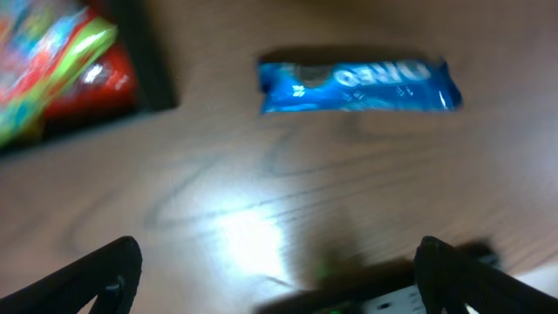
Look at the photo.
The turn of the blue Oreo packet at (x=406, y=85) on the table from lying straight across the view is 1 deg.
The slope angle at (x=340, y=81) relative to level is 5 deg.
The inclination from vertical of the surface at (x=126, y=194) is 90 deg.
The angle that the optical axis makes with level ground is 76 deg.
